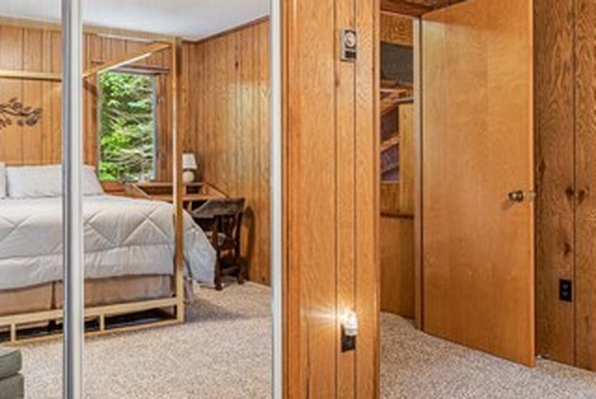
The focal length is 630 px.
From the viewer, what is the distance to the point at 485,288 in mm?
3609

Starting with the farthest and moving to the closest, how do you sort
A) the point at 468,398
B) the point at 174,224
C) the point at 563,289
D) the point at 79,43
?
1. the point at 563,289
2. the point at 468,398
3. the point at 174,224
4. the point at 79,43

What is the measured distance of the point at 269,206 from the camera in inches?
94.9

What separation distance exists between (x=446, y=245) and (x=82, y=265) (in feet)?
8.06

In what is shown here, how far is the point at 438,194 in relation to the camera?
393 cm

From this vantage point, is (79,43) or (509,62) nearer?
(79,43)

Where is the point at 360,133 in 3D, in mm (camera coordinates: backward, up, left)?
(-2554, 272, -251)

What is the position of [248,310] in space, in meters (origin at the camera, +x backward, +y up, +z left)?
(-2.43, -0.42, 0.19)

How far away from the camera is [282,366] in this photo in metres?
2.40

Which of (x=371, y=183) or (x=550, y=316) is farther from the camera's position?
(x=550, y=316)

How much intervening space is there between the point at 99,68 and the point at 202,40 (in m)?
0.44

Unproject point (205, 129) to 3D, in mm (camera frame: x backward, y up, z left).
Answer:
(-2339, 264, 348)

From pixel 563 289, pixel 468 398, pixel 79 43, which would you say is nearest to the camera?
pixel 79 43

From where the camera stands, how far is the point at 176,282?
7.85ft

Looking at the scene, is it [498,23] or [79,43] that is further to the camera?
[498,23]

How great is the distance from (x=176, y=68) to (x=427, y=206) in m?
2.22

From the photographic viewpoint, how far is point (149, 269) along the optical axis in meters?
2.29

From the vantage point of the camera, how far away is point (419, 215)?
4086 millimetres

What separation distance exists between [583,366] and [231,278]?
211 centimetres

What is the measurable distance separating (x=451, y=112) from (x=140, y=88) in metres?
2.23

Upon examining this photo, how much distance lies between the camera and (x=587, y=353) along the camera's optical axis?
3.44 m

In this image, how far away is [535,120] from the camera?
3617 mm

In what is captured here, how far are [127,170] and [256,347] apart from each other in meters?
0.83
